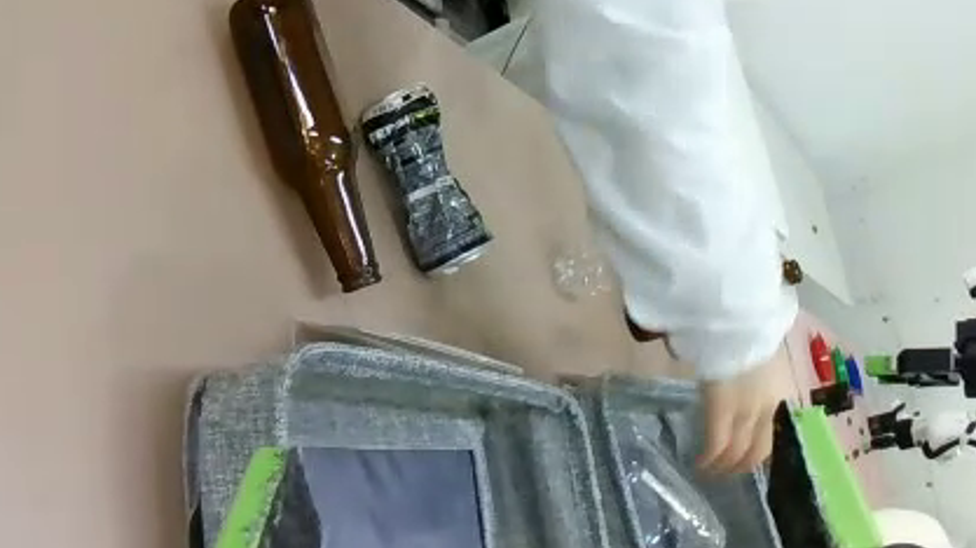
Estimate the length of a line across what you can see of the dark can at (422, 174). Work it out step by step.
Real span ≈ 12.7 cm
Opposite edges: (391, 97), (459, 266)
Span in the image = √((459 − 391)² + (266 − 97)²) = 182 px
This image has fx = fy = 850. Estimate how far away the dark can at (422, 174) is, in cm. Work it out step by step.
Depth = focal length × real span / span in the image = 850 × 12.7 / 182 = 59.3 cm
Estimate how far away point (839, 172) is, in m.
3.305
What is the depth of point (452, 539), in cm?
53.4
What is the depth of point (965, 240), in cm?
304.0
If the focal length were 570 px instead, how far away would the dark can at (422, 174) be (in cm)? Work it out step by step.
Depth = focal length × real span / span in the image = 570 × 12.7 / 182 = 39.8 cm
